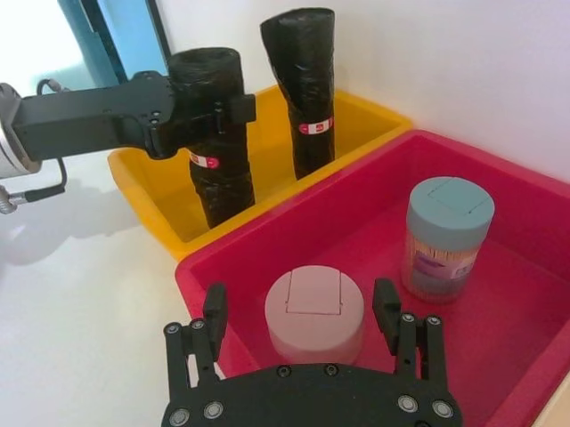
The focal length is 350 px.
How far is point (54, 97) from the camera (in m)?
0.232
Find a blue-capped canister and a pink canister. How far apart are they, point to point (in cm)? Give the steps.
Blue-capped canister: at (447, 236), depth ≈ 20.3 cm
Pink canister: at (313, 321), depth ≈ 16.6 cm
Difference across the image ≈ 8.9 cm
Depth difference = 20.3 − 16.6 = 3.7 cm
Distance = √(difference across the image² + depth difference²) = √(8.9² + 3.7²) = 9.6 cm
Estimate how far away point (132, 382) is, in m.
0.247
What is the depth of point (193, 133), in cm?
23.8
